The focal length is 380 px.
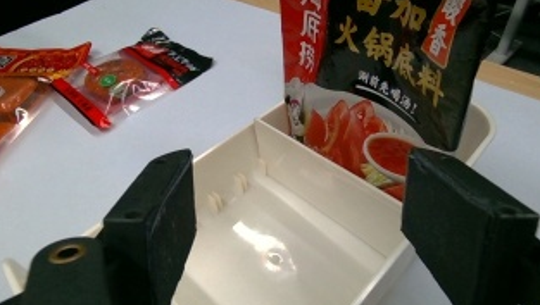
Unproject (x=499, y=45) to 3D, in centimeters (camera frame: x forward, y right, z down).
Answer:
(154.0, 94.7, -44.2)

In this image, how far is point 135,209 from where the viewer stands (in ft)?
0.231

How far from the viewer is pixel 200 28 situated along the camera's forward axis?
0.500 meters

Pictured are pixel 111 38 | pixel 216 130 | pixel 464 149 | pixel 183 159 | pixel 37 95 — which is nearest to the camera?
pixel 183 159

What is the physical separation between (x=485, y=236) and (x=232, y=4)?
54.5 centimetres

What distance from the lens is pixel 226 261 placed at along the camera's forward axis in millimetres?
251

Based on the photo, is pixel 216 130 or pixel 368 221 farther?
pixel 216 130

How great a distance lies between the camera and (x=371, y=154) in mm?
210

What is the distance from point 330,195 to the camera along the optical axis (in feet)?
0.818

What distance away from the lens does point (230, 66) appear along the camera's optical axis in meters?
0.428

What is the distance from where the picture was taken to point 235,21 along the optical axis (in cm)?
50.7

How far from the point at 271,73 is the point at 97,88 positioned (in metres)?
0.183

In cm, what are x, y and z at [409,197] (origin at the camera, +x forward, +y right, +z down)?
(9.5, 3.5, 1.1)

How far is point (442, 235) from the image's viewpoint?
82 millimetres

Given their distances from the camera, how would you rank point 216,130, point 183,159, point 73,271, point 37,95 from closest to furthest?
point 73,271 < point 183,159 < point 216,130 < point 37,95

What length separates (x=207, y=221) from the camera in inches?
10.77

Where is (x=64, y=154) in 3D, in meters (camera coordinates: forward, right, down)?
(0.340, -0.188, 0.002)

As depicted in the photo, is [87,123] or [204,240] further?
[87,123]

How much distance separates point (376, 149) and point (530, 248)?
0.463ft

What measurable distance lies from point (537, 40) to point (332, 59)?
188.2 centimetres

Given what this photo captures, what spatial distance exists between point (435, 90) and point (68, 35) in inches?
20.15

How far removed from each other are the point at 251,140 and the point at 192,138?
87mm

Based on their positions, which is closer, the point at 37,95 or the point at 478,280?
the point at 478,280
